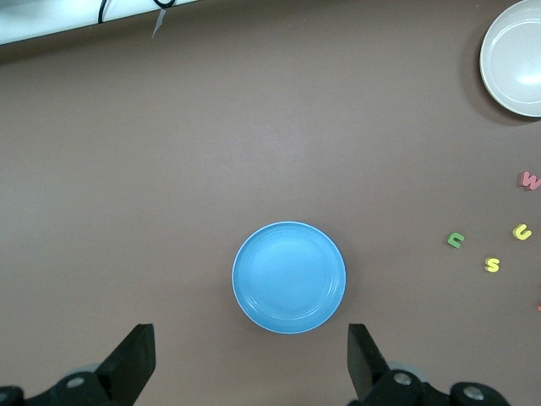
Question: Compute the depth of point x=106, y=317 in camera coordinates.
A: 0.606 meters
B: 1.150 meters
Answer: A: 0.606 meters

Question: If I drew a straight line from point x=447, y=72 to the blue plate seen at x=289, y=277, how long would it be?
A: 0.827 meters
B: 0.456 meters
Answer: B: 0.456 meters

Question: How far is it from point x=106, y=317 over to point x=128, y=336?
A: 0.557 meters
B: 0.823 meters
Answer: A: 0.557 meters

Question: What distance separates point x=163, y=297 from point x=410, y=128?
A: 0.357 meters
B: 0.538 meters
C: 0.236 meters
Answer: B: 0.538 meters

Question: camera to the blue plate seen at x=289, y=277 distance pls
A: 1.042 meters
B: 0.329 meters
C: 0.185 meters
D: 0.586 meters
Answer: D: 0.586 meters

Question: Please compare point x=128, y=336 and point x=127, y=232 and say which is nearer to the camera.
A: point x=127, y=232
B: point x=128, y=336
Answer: B: point x=128, y=336

